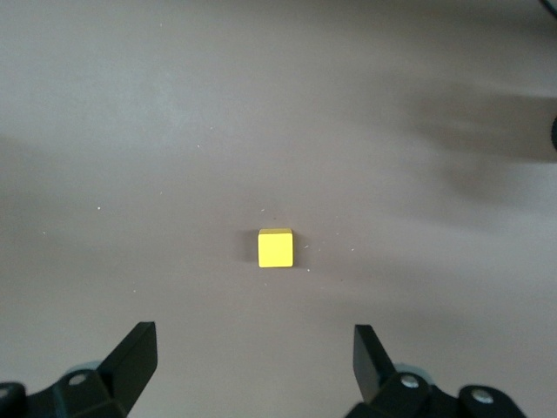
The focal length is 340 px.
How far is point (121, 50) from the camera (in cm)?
50.9
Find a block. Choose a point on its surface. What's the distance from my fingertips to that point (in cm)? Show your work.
Where the fingertips would meet: pixel (258, 333), depth ≈ 16.4 cm
Block: pixel (275, 243), depth ≈ 48.8 cm
Ahead = object depth − fingertip depth = 48.8 − 16.4 = 32.4 cm
Right of the fingertips ≈ 0.3 cm
Down from the fingertips ≈ -1.2 cm
Total distance = √(ahead² + right² + down²) = √(32.4² + 0.3² + (-1.2)²) = 32.4 cm
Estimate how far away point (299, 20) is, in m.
0.496
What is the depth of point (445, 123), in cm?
50.7
